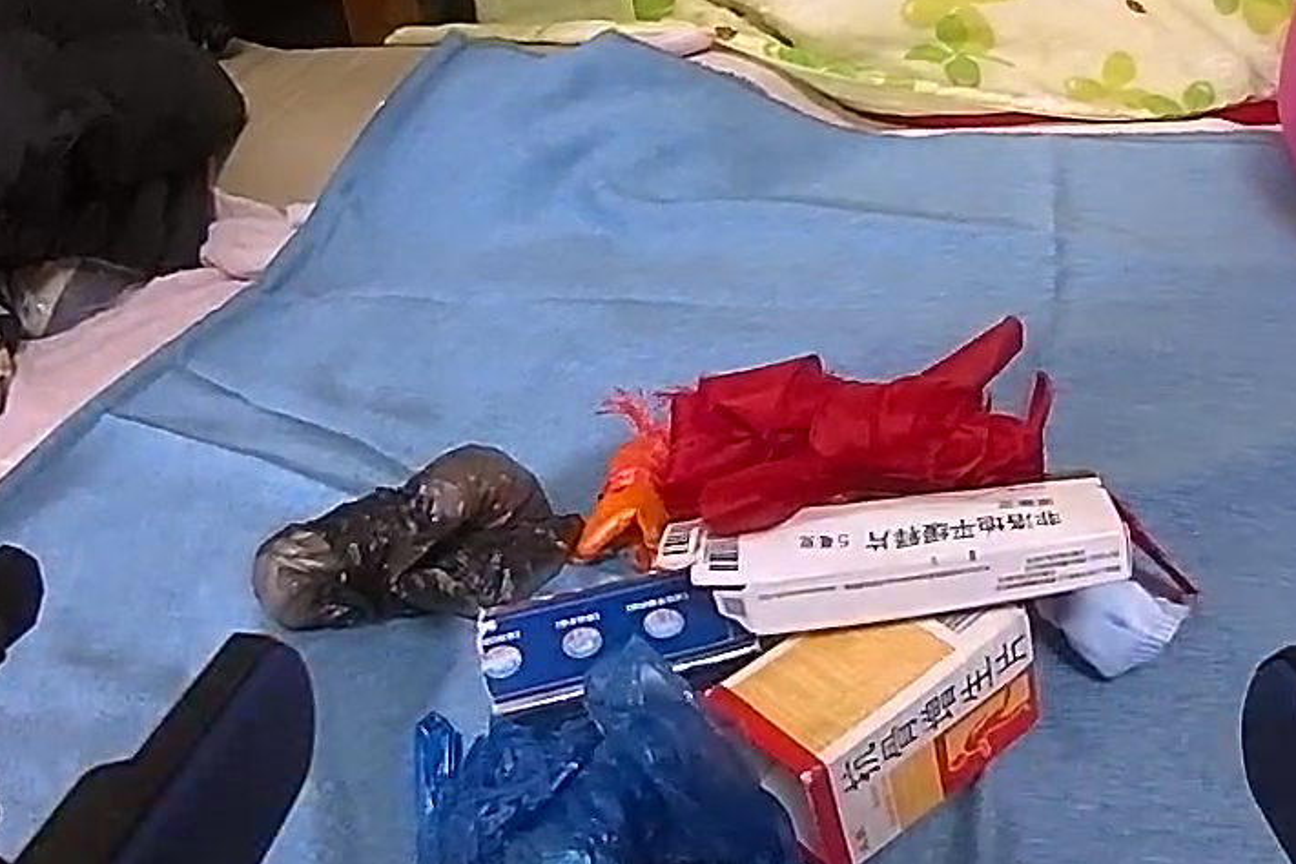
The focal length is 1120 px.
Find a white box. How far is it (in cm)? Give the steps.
Position in the image: (917, 553)
Endpoints: (699, 585), (1128, 531)
Size in the image = √((1128 − 699)² + (585 − 531)²) = 432 px
Physical size ≈ 11.5 cm
Distance = focal length × physical size / size in the image = 1120 × 11.5 / 432 = 29.8 cm
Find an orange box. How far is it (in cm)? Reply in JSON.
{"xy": [899, 735], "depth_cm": 27.4}
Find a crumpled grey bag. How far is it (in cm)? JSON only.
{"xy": [416, 538], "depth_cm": 39.2}
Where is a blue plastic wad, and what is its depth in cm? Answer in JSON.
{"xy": [598, 826], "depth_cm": 24.6}
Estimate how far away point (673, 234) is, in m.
0.71
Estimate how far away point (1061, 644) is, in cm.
34.7
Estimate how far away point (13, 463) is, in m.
0.52
